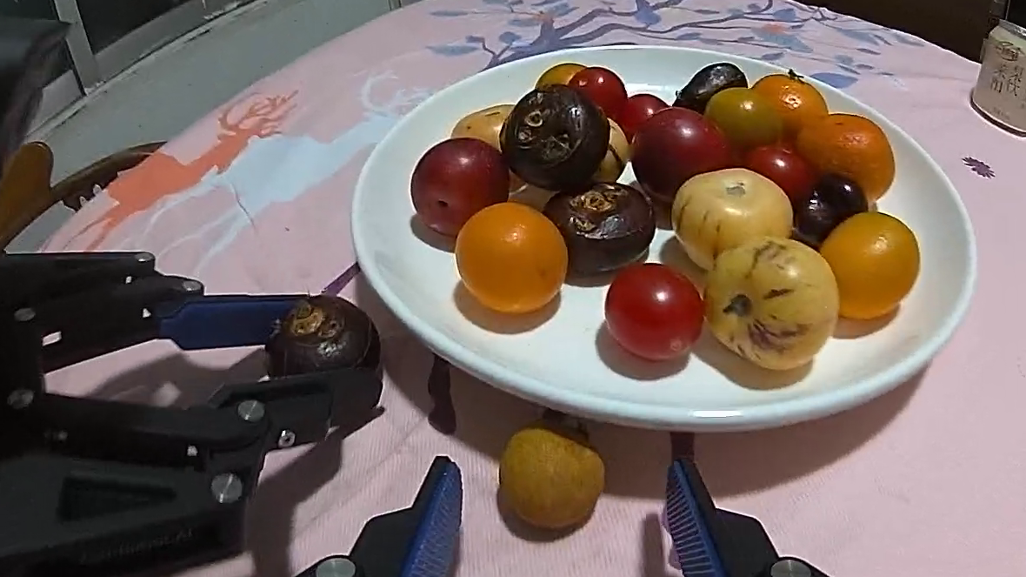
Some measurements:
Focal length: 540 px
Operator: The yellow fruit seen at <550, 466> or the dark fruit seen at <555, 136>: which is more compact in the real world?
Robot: The yellow fruit.
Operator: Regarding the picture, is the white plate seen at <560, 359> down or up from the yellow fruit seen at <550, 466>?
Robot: Up.
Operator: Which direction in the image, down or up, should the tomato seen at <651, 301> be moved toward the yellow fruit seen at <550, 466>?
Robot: Down.
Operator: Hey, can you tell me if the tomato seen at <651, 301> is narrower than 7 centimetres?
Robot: Yes.
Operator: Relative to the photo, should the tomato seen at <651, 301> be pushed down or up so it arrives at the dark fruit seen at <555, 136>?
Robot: Up.
